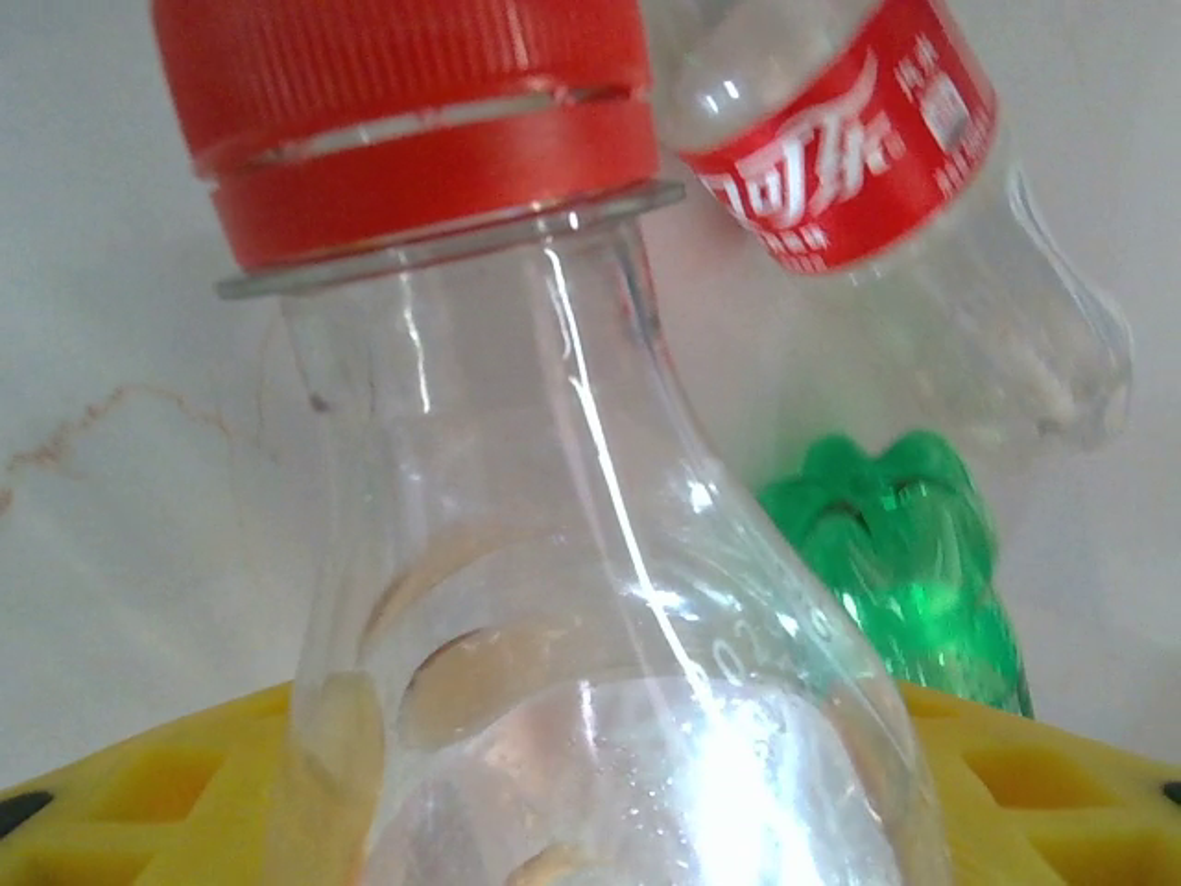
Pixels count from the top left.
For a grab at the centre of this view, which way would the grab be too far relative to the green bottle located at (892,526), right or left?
Left.
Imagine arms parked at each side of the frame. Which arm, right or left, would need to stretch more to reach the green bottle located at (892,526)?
Left.
